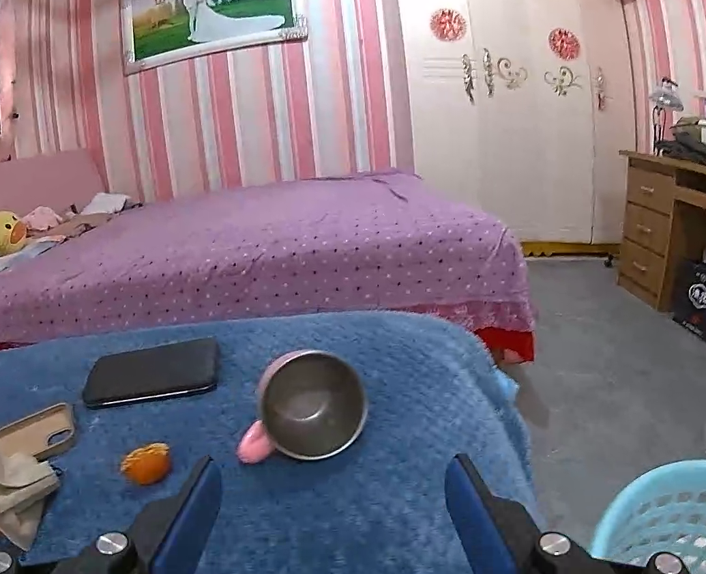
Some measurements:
Q1. Determine the distance from the purple bed @ 228,256 to the spot at pixel 21,259.
[A] 1.1m
[B] 2.3m
[C] 4.8m
A1. [A] 1.1m

Q2. Determine the distance from the spot at pixel 655,308 to the spot at pixel 190,76.
[A] 5.3m
[B] 3.1m
[C] 8.9m
A2. [B] 3.1m

Q3. Determine the distance from the spot at pixel 119,18 to the spot at pixel 646,312.
[A] 3.7m
[B] 6.4m
[C] 2.2m
[D] 10.9m
A3. [A] 3.7m

